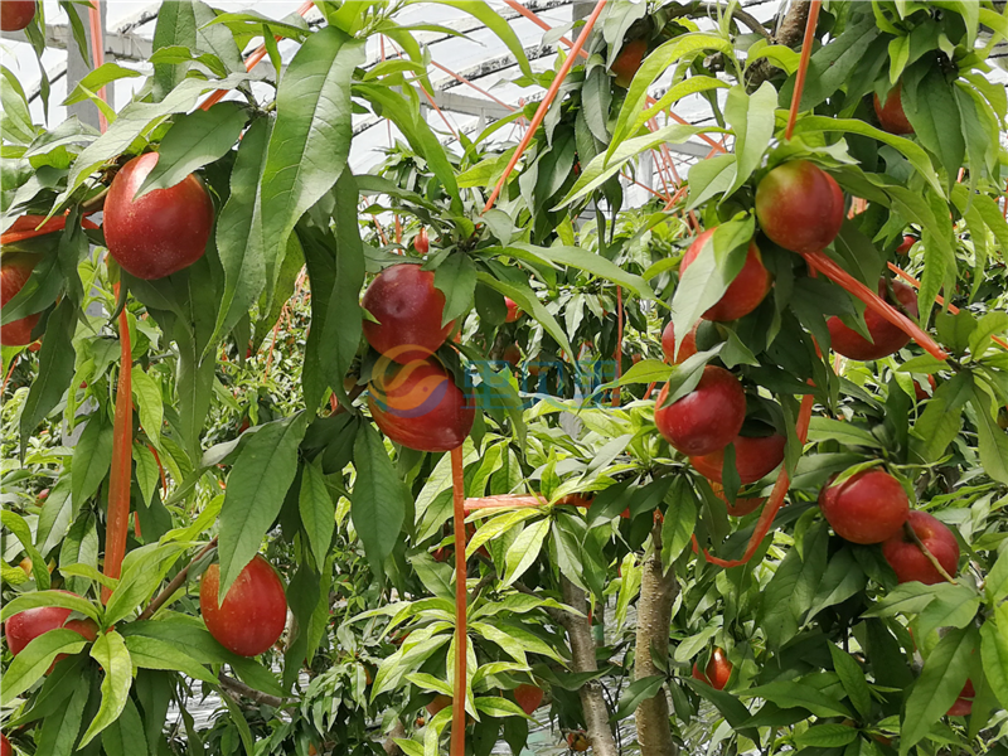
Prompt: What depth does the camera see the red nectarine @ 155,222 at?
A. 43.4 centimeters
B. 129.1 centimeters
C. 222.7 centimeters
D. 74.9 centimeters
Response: D. 74.9 centimeters

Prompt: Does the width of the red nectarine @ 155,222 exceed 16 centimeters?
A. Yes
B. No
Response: B. No

